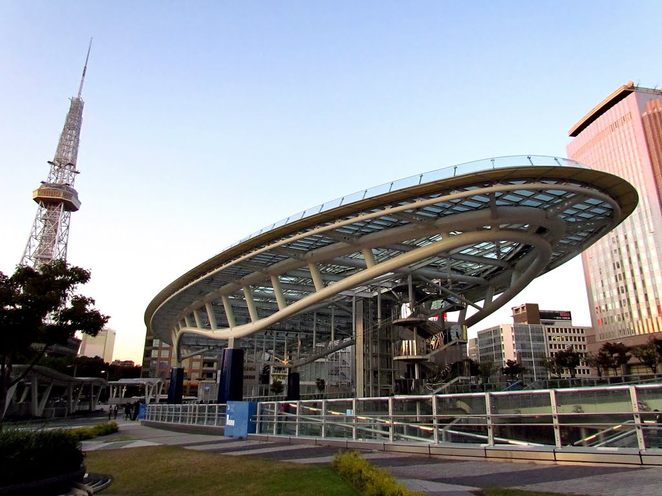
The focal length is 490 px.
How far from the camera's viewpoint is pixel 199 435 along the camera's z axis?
72.1ft

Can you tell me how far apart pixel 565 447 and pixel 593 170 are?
15.7 m

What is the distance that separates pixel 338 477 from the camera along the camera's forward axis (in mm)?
8984

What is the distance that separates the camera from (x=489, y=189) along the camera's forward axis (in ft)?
69.6

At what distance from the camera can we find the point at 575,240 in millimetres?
31891

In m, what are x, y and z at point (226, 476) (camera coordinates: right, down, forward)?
(-2.13, 4.68, 9.93)

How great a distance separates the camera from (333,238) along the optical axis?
88.6ft

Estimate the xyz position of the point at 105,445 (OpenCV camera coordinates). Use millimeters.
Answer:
(-8920, 7797, 19188)

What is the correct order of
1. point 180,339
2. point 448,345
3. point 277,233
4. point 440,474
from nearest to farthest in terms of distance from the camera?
point 440,474, point 277,233, point 448,345, point 180,339

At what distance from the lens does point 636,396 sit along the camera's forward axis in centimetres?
865

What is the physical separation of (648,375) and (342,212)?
1715 centimetres

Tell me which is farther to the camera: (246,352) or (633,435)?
(246,352)

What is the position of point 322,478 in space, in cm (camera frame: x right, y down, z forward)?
(-15, 425, 897)

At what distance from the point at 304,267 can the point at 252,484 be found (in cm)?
2732

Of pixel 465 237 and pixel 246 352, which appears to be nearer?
pixel 465 237

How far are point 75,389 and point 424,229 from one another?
1929 inches

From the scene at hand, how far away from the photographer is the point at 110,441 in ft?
68.7

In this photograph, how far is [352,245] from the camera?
27.8m

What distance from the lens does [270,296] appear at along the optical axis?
150 feet

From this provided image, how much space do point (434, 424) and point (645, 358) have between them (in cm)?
6115

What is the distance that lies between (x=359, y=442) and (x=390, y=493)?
22.4 ft

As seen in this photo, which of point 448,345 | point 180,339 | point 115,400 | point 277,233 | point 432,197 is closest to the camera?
point 432,197

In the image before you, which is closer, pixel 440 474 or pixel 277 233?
pixel 440 474
